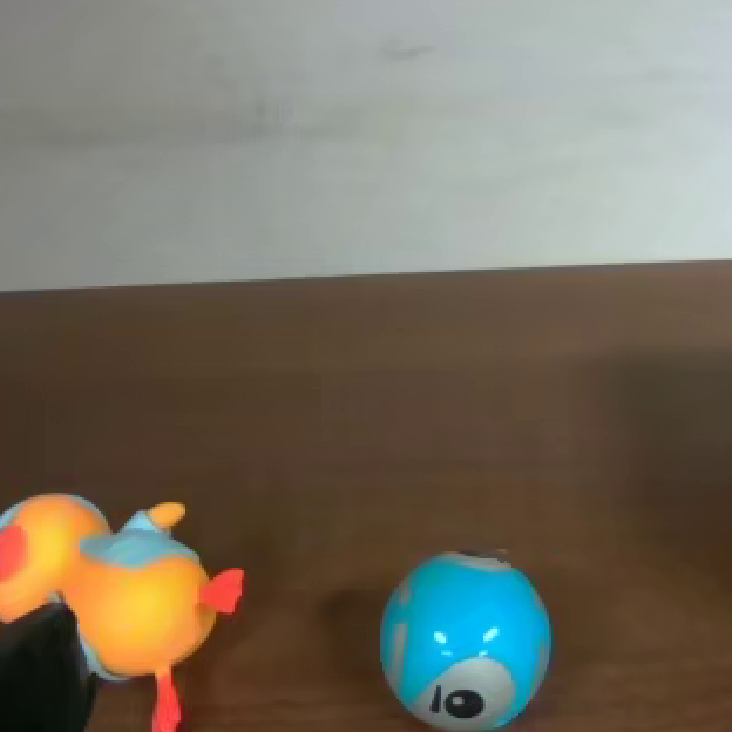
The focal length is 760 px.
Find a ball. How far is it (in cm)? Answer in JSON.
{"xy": [463, 618], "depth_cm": 24.4}
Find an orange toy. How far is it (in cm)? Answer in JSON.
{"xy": [130, 580], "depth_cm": 27.3}
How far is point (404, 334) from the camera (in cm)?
53.5
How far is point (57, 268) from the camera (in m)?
0.62
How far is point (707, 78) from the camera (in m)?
0.55
